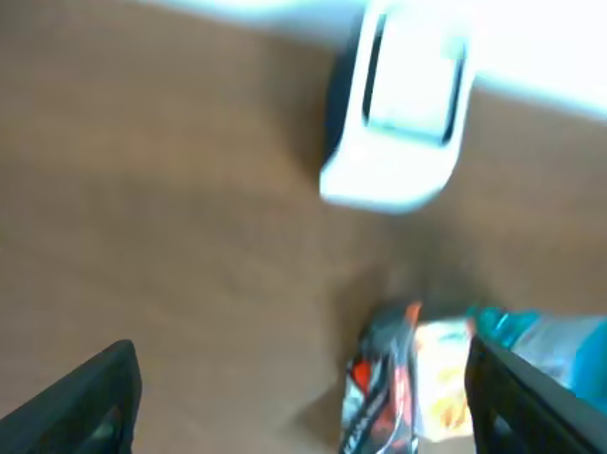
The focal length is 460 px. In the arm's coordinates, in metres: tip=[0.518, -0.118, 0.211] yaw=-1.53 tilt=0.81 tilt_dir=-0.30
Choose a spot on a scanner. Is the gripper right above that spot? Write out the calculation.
Scanner: at (403, 109)
Going straight down, the gripper lands at: (189, 347)
Offset right in the picture ≈ 0.123 m
Offset up in the picture ≈ 0.158 m
Picture right, in the arm's axes = (cos(yaw), sin(yaw)) = (cos(-1.53), sin(-1.53)) = (0.041, -0.999)
Picture up, in the arm's axes = (-sin(yaw), cos(yaw)) = (0.999, 0.041)
Move = offset right · picture right + offset up · picture up = 0.123 · (0.041, -0.999) + 0.158 · (0.999, 0.041) = (0.163, -0.116) m
New position = tip + move = (0.518, -0.118) + (0.163, -0.116) = (0.681, -0.234) m
Length of the move = √(0.163² + (-0.116)²) = 0.200 m
Lined up (within 0.02 m)? 0.200 ≥ 0.02, so no
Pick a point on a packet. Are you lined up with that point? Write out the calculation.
Packet: at (379, 384)
Going straight down, the gripper lands at: (189, 347)
Offset right in the picture ≈ 0.121 m
Offset up in the picture ≈ -0.023 m
Picture right, in the arm's axes = (cos(yaw), sin(yaw)) = (cos(-1.53), sin(-1.53)) = (0.041, -0.999)
Picture up, in the arm's axes = (-sin(yaw), cos(yaw)) = (0.999, 0.041)
Move = offset right · picture right + offset up · picture up = 0.121 · (0.041, -0.999) + (-0.023) · (0.999, 0.041) = (-0.018, -0.122) m
New position = tip + move = (0.518, -0.118) + (-0.018, -0.122) = (0.500, -0.240) m
Length of the move = √((-0.018)² + (-0.122)²) = 0.123 m
Lined up (within 0.02 m)? 0.123 ≥ 0.02, so no
